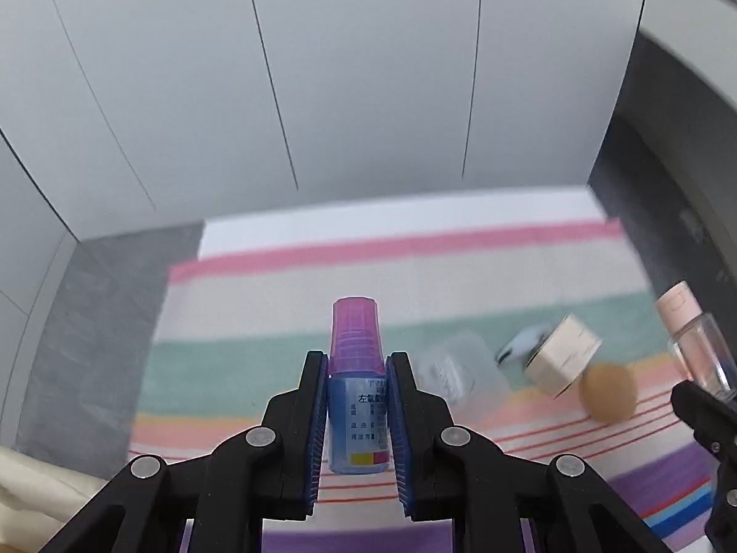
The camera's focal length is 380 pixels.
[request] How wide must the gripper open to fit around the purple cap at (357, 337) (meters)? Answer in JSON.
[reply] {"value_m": 0.016}
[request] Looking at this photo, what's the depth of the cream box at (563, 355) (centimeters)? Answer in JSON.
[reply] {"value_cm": 28.6}
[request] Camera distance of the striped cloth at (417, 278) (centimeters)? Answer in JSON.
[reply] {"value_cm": 40.8}
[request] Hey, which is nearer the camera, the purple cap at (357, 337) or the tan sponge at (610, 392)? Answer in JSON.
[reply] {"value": "purple cap"}
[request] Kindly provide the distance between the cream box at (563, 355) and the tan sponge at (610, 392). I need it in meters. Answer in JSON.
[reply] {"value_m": 0.086}
